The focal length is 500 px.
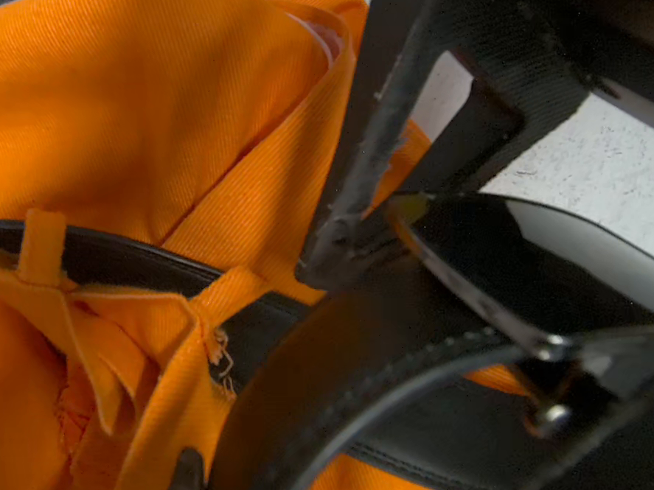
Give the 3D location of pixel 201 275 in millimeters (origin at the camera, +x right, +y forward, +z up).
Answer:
(-36, 141, -8)

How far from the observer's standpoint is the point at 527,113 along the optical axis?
0.120 metres

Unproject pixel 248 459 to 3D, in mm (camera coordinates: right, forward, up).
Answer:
(-12, 76, -29)

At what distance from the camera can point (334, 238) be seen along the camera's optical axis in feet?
0.380

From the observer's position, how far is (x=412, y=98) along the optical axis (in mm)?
102

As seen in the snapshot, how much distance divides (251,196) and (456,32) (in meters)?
0.077

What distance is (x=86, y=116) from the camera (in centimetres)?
16.2

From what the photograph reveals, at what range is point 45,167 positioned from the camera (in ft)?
0.535

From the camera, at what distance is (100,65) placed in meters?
0.152

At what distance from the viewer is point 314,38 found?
0.170 meters

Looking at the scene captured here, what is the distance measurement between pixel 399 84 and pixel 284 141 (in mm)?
64

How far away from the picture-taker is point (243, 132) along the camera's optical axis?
0.550 feet

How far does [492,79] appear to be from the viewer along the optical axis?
0.108 m

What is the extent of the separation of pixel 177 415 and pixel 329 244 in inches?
2.13

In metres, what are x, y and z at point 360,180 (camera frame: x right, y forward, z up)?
(0.006, 0.109, 0.013)
